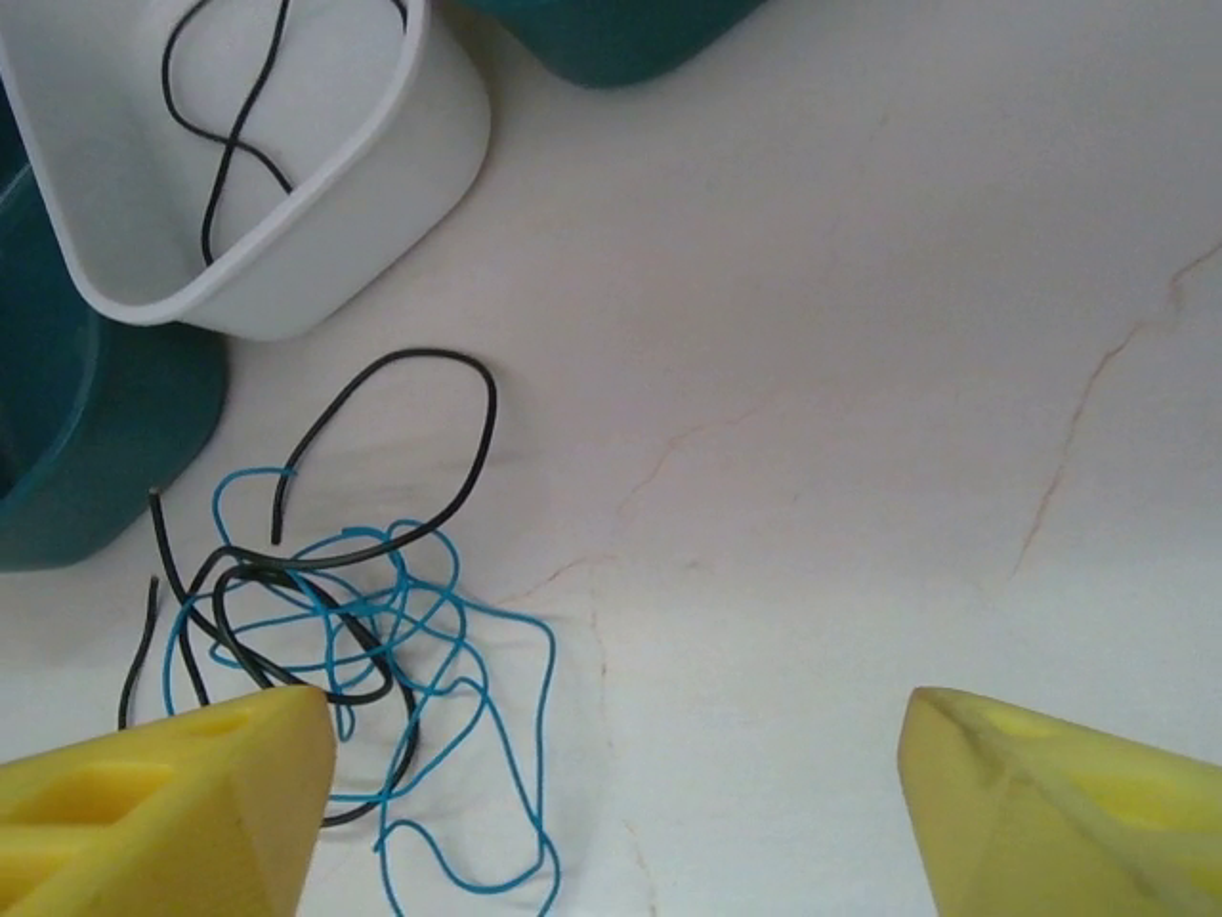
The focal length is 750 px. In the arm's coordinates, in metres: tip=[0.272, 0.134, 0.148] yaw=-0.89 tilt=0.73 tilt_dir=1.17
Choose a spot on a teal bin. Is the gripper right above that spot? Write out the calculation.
Teal bin: at (596, 42)
Where the gripper would land: (796, 647)
Gap right in the image ~ -0.047 m
Gap up in the image ~ 0.181 m
Image right, in the arm's axes = (cos(yaw), sin(yaw)) = (cos(-0.89), sin(-0.89)) = (0.629, -0.777)
Image up, in the arm's axes = (-sin(yaw), cos(yaw)) = (0.777, 0.629)
Move = gap right * image right + gap up * image up = -0.047 * (0.629, -0.777) + 0.181 * (0.777, 0.629) = (0.111, 0.150) m
New position = tip + move = (0.272, 0.134) + (0.111, 0.150) = (0.383, 0.284) m
Distance to move = sqrt(0.111**2 + 0.150**2) = 0.187 m
Lined up (within 0.02 m)? 0.187 >= 0.02, so no
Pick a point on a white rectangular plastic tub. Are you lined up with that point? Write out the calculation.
White rectangular plastic tub: at (396, 172)
Where the gripper would land: (796, 647)
Gap right in the image ~ -0.115 m
Gap up in the image ~ 0.149 m
Image right, in the arm's axes = (cos(yaw), sin(yaw)) = (cos(-0.89), sin(-0.89)) = (0.629, -0.777)
Image up, in the arm's axes = (-sin(yaw), cos(yaw)) = (0.777, 0.629)
Move = gap right * image right + gap up * image up = -0.115 * (0.629, -0.777) + 0.149 * (0.777, 0.629) = (0.043, 0.183) m
New position = tip + move = (0.272, 0.134) + (0.043, 0.183) = (0.315, 0.317) m
Distance to move = sqrt(0.043**2 + 0.183**2) = 0.188 m
Lined up (within 0.02 m)? 0.188 >= 0.02, so no
